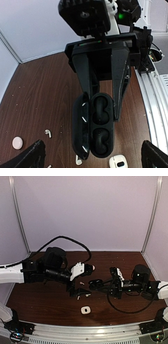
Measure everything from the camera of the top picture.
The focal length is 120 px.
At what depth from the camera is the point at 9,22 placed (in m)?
0.557

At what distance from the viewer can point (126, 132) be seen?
30.4 cm

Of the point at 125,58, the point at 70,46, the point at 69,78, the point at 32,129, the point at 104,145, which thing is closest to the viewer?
the point at 104,145

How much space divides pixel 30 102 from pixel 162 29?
80.5 centimetres

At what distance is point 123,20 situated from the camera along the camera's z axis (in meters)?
0.211

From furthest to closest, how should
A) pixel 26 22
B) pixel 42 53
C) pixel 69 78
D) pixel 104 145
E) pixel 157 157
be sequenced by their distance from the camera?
pixel 42 53 → pixel 26 22 → pixel 69 78 → pixel 104 145 → pixel 157 157

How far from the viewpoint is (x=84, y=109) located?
0.354 feet

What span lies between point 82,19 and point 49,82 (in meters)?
0.466

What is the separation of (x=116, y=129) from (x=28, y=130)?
1.065ft

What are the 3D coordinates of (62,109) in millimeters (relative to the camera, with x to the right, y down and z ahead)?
(-77, 91, 416)

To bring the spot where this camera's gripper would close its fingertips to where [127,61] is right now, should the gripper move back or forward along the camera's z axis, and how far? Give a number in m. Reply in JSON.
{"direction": "forward", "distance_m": 0.032}

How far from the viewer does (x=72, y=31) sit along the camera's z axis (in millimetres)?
614

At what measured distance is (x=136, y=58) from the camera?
14.7cm

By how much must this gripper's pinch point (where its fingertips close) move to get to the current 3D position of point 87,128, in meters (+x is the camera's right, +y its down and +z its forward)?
(-0.004, -0.015, 0.013)

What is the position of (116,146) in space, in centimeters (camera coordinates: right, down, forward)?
(8.8, 17.5, 28.7)

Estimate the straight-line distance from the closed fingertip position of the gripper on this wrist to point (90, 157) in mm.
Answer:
248

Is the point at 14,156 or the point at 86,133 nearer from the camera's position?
the point at 86,133

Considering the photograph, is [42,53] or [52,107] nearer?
[52,107]

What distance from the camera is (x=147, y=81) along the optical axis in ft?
1.257

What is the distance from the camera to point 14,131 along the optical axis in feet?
1.357

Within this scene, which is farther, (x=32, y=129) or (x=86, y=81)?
(x=32, y=129)

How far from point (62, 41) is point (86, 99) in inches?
24.76

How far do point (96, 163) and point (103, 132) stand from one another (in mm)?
246

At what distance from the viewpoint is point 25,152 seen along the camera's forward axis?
0.070 m

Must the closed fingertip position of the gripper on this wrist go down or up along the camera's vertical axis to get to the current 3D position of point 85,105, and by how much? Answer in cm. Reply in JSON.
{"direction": "up", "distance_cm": 3.5}

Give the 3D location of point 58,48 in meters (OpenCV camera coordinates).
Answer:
(-0.164, -0.221, 0.711)

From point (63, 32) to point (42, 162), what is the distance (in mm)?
651
